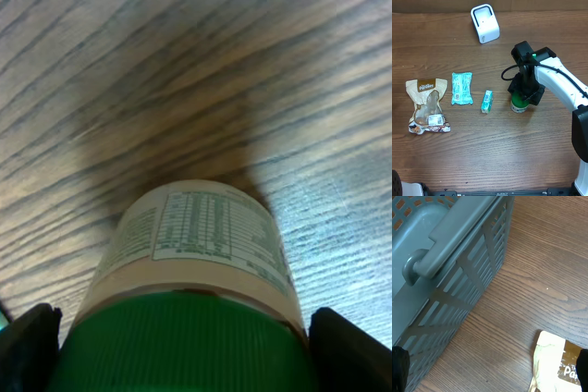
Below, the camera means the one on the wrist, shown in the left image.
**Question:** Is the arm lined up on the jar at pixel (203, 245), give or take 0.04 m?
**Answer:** Yes.

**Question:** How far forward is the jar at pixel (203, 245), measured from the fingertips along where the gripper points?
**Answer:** I'd say 6 mm.

